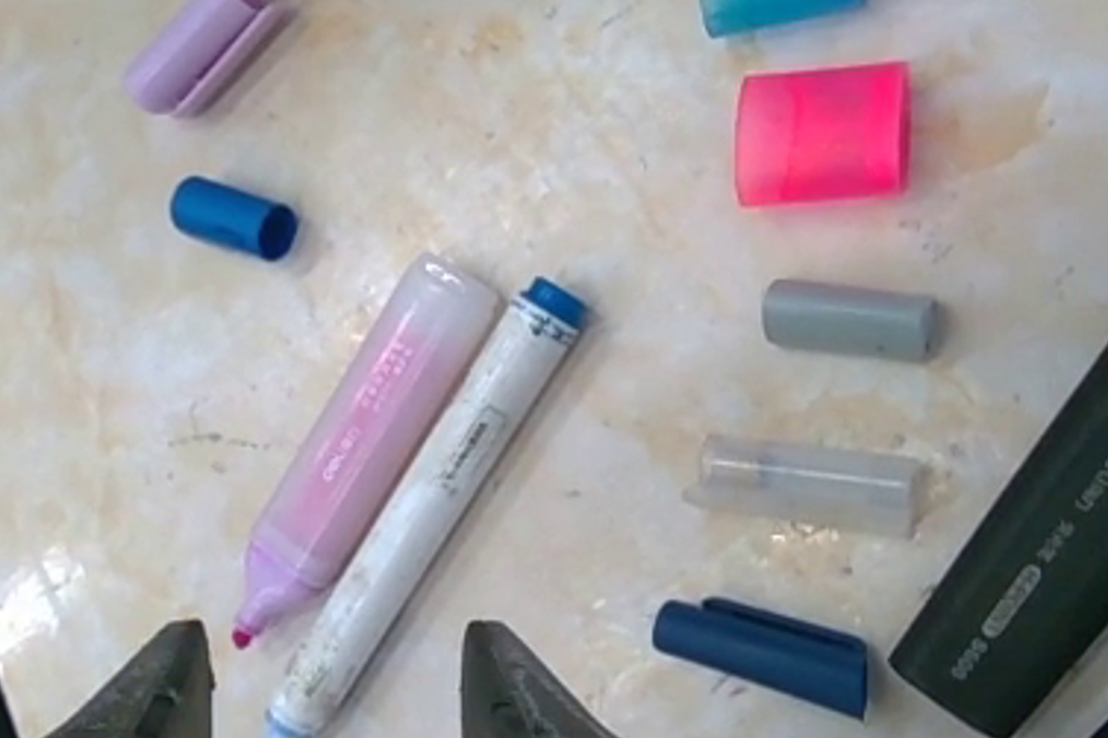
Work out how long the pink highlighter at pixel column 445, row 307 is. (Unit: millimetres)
That's around 101mm.

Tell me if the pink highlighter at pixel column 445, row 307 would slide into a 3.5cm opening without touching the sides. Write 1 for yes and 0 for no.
1

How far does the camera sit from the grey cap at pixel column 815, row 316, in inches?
It's 9.6in away.

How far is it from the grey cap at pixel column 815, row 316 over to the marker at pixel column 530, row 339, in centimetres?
Best guess: 5.8cm.

